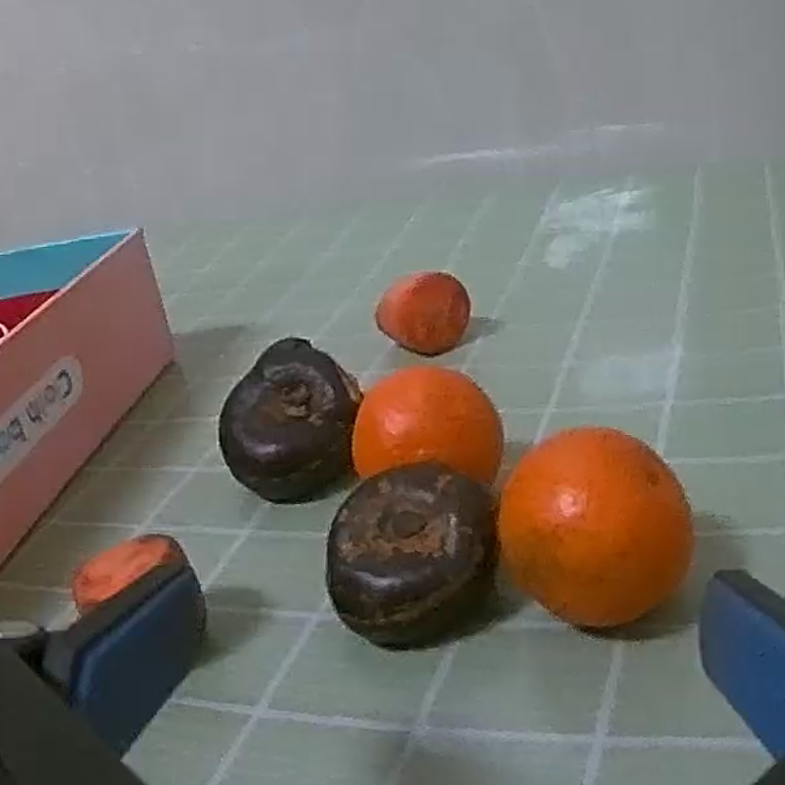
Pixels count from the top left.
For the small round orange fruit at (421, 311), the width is 0.031m.
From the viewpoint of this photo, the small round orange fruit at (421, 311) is 0.348m away.
